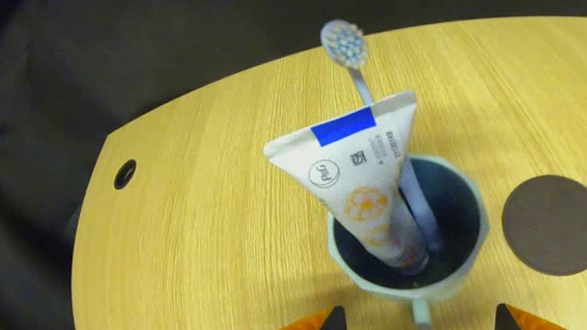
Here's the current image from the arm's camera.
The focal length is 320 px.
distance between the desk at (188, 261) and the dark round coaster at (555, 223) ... 0.411 m
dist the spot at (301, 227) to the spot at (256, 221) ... 0.059 m
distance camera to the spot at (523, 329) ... 0.082 m
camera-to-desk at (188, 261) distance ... 0.360 m
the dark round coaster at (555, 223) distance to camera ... 0.197 m
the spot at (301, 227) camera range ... 0.317 m
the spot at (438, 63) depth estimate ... 0.381 m
